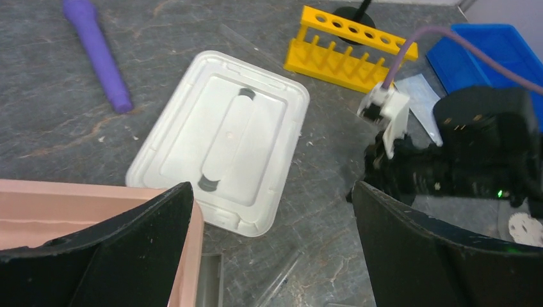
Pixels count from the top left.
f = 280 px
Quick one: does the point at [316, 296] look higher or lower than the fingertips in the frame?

Lower

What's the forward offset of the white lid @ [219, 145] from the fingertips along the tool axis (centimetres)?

~21.6 cm

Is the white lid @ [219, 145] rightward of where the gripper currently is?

No

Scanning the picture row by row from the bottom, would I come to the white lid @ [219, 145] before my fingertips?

No

